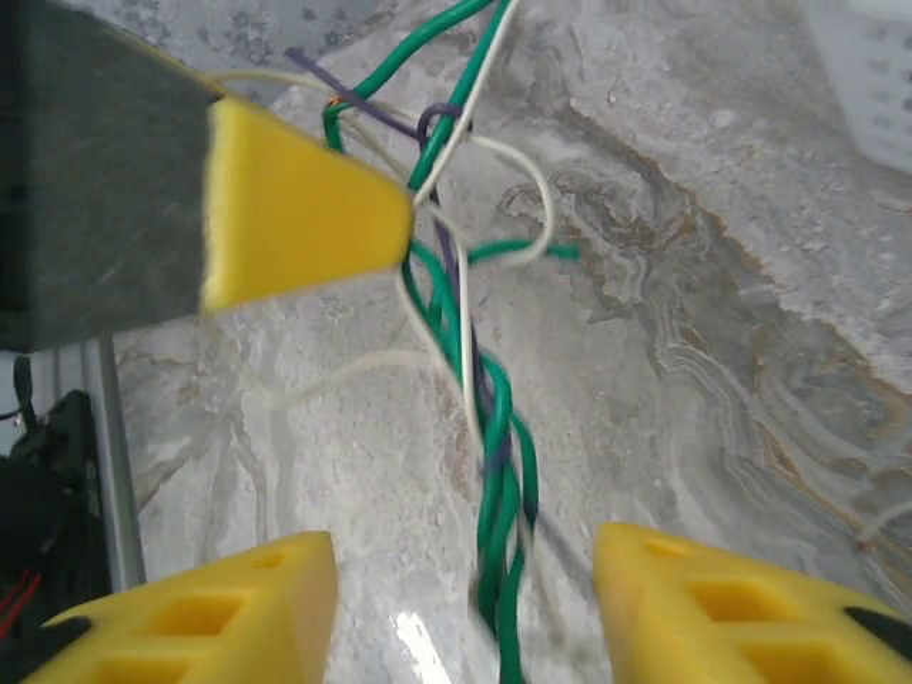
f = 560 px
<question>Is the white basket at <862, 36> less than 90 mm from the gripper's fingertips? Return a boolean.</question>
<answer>false</answer>
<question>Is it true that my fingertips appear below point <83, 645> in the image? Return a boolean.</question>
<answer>false</answer>
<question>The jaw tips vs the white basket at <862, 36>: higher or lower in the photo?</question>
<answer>lower</answer>
